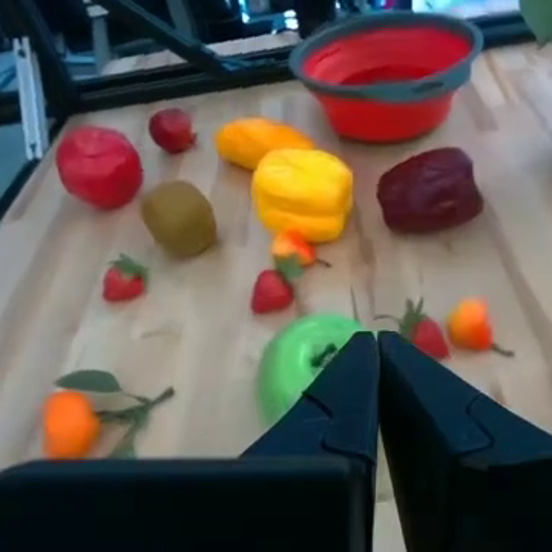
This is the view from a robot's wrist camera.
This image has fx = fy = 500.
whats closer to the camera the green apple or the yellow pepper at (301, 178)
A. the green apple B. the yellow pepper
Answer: A
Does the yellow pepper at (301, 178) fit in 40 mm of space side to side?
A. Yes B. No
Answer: B
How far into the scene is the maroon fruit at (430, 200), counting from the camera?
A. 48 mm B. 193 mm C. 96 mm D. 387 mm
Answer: D
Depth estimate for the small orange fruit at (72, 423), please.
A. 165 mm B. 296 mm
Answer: B
